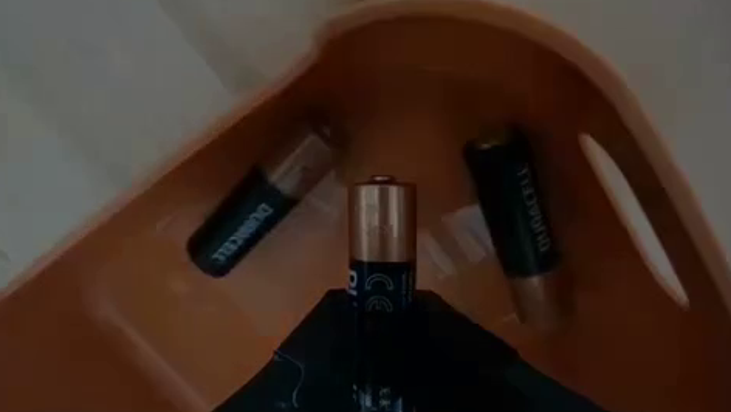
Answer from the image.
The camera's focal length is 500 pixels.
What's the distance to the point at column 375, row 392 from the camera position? Around 0.093 meters.
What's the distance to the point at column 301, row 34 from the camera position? Around 0.117 meters.
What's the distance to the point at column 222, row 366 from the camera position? Around 0.157 meters.
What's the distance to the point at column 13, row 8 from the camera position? Around 0.122 meters.
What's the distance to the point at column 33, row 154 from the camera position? Around 0.139 meters.
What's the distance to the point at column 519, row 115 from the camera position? Around 0.114 meters.
